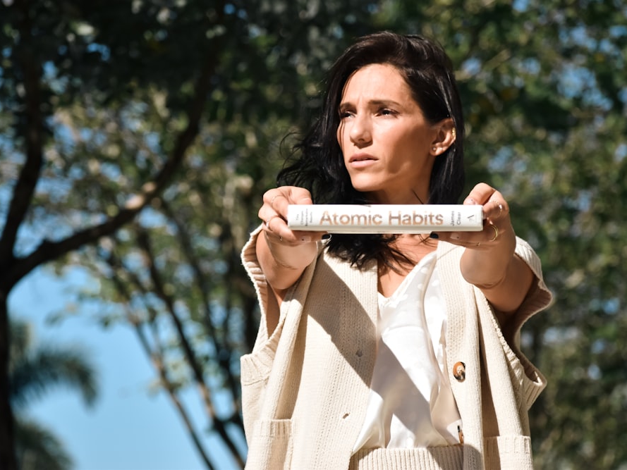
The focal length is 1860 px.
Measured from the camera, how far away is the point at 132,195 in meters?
15.4

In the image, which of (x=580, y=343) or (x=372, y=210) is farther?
(x=580, y=343)

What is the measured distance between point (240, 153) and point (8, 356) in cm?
453

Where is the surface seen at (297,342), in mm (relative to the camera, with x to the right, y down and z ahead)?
(-35, 241, 4143)

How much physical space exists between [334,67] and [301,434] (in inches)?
40.1

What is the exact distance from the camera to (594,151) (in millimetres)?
16849

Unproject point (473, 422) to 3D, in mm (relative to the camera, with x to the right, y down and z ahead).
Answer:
(335, 392, 3883)

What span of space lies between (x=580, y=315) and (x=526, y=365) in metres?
14.6

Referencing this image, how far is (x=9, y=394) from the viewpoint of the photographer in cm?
1042

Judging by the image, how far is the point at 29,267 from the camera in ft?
33.7

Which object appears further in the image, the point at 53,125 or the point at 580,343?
the point at 580,343

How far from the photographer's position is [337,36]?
32.3 ft

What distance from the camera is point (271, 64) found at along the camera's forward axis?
12060mm

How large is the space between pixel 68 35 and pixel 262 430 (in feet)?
20.2

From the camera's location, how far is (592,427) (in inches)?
811

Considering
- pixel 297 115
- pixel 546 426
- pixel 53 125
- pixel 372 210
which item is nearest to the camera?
pixel 372 210

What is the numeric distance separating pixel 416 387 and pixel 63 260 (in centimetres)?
1250

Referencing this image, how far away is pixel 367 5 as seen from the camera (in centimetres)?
1005

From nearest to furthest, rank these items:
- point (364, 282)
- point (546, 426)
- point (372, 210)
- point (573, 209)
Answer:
point (372, 210) → point (364, 282) → point (573, 209) → point (546, 426)

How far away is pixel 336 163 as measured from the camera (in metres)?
4.44

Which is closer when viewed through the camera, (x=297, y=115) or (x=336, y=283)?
(x=336, y=283)

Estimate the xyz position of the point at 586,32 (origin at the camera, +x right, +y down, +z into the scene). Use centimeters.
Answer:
(212, -158, 1446)

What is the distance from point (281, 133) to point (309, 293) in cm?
897
